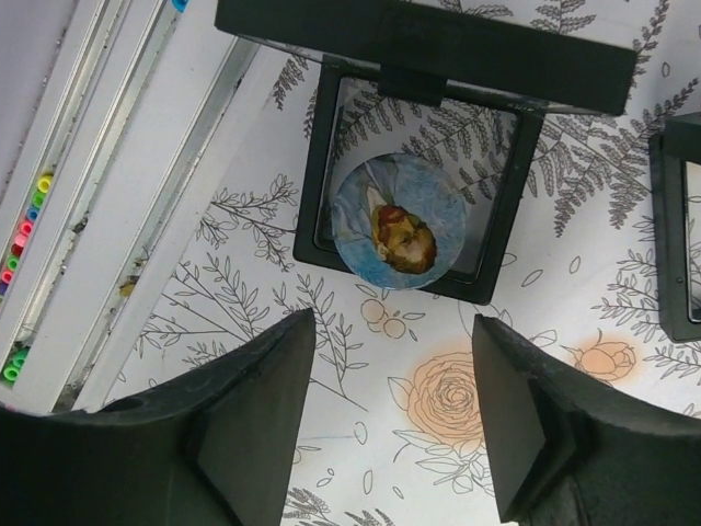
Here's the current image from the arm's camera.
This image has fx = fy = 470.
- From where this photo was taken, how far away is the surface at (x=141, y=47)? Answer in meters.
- 0.185 m
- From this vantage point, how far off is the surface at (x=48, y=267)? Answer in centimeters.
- 22.6 cm
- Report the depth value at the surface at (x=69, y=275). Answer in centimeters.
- 22.4 cm
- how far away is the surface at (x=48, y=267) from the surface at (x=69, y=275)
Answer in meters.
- 0.011 m
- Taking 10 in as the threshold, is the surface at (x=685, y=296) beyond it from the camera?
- No
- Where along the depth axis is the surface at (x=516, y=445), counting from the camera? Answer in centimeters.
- 9.3 cm
